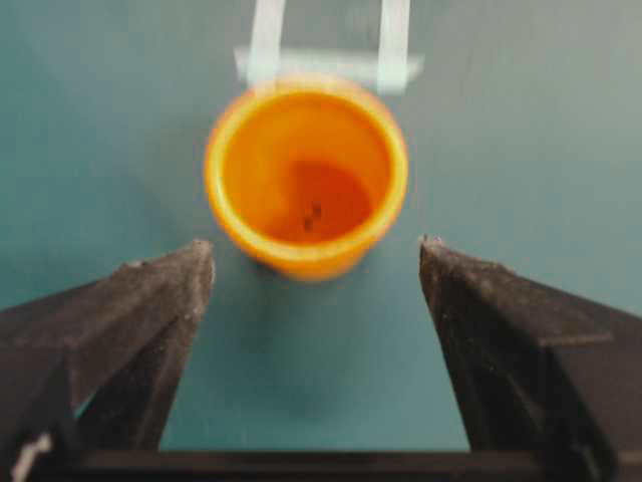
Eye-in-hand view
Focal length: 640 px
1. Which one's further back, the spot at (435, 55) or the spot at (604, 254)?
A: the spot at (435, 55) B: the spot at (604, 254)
A: the spot at (435, 55)
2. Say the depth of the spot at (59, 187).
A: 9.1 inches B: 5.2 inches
A: 9.1 inches
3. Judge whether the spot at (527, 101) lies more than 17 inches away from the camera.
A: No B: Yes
A: No
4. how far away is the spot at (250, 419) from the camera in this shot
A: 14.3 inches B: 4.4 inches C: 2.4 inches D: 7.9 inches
D: 7.9 inches
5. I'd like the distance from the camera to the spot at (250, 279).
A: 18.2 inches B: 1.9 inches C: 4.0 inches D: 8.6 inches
D: 8.6 inches
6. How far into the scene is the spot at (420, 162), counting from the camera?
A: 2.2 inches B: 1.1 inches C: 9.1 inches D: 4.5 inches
C: 9.1 inches
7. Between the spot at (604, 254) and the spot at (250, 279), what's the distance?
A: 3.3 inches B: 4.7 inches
B: 4.7 inches
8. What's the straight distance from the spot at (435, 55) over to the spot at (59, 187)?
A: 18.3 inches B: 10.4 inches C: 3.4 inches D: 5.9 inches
D: 5.9 inches
